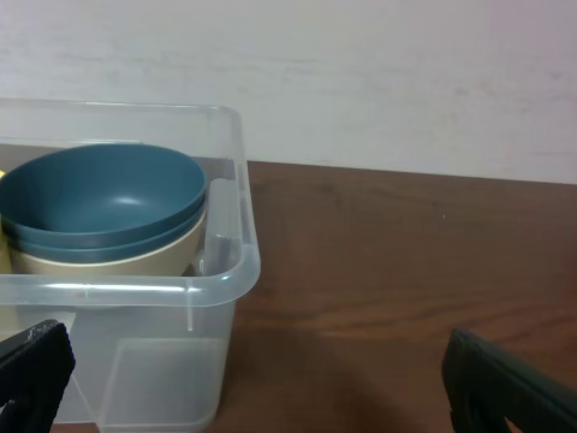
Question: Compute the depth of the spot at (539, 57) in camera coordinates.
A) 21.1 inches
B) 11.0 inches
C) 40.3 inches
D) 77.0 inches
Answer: A)

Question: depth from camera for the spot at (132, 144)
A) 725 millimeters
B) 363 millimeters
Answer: B)

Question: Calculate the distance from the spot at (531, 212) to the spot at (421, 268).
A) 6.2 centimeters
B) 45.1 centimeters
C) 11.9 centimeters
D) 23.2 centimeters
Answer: D)

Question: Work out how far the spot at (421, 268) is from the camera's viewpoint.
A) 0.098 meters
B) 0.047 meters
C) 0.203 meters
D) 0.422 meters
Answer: D)

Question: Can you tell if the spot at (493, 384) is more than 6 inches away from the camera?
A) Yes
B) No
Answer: B)

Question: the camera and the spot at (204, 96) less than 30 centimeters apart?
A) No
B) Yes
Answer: A)

